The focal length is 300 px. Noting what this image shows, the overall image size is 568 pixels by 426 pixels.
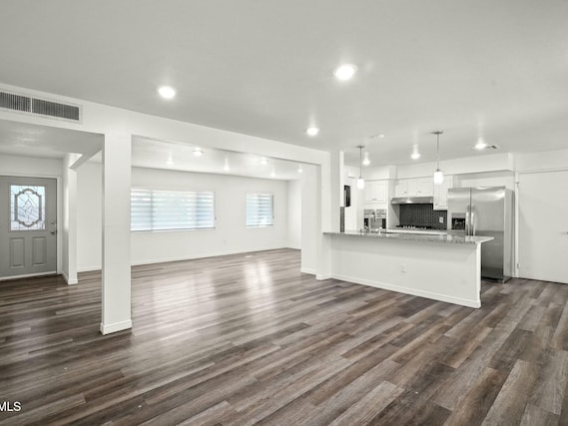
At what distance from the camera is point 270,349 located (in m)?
2.98

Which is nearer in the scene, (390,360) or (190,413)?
(190,413)

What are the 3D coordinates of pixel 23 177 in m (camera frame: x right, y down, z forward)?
(-5.33, -0.73, 5.99)

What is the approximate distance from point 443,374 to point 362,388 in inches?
29.7

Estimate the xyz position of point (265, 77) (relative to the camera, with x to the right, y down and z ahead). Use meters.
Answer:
(-0.17, -1.17, 2.62)

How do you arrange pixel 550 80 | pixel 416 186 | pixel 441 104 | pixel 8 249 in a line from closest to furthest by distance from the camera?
pixel 550 80 < pixel 441 104 < pixel 8 249 < pixel 416 186

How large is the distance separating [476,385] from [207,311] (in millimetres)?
3005

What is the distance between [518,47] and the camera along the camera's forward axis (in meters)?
2.20

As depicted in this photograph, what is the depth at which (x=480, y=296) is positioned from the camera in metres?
4.94

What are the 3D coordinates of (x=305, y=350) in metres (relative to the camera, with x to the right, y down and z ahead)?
(0.21, 1.34, 2.97)

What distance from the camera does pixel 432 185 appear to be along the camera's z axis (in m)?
7.20

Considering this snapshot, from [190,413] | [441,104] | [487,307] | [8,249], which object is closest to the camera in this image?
[190,413]

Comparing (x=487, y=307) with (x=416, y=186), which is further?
(x=416, y=186)

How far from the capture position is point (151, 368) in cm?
259

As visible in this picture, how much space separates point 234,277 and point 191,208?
3229mm

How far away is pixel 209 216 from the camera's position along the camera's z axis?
8.88m

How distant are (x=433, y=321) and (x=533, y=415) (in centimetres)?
169

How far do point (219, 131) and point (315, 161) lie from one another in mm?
2187

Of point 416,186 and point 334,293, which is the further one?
point 416,186

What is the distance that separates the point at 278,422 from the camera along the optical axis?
1962 millimetres

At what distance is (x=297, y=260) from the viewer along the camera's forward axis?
8.25 m

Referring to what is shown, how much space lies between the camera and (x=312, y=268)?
21.7 ft

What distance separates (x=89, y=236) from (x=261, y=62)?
20.6 ft
